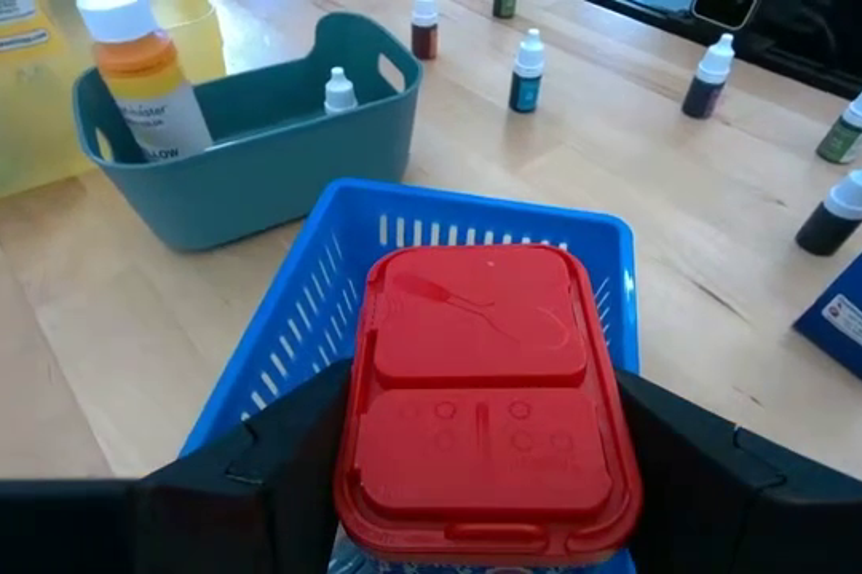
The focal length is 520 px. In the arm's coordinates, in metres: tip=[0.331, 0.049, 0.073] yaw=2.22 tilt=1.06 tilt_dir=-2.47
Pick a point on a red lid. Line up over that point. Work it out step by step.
Red lid: pixel (481, 391)
Where the gripper would land: (470, 382)
Gap right in the picture ≈ 0.000 m
Gap up in the picture ≈ -0.013 m
Picture right, in the arm's axes = (cos(yaw), sin(yaw)) = (cos(2.22), sin(2.22)) = (-0.605, 0.797)
Picture up, in the arm's axes = (-sin(yaw), cos(yaw)) = (-0.797, -0.605)
Move = gap right · picture right + gap up · picture up = 0.000 · (-0.605, 0.797) + (-0.013) · (-0.797, -0.605) = (0.010, 0.008) m
Goal = tip + move = (0.331, 0.049) + (0.010, 0.008) = (0.341, 0.057) m
Length of the move = √(0.010² + 0.008²) = 0.013 m
Lined up already (within 0.02 m)? 0.013 < 0.02, so yes
